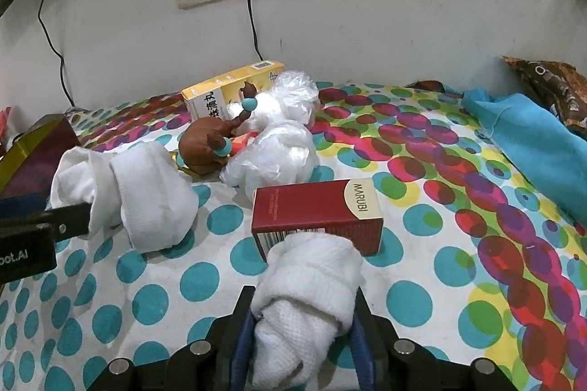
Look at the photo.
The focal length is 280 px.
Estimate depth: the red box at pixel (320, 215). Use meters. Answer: 0.124
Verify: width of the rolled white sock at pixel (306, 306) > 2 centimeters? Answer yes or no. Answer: yes
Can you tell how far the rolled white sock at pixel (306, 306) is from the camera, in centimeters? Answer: 8.8
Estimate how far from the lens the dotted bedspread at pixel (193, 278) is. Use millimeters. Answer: 141
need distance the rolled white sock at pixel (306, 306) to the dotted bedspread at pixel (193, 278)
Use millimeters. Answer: 80
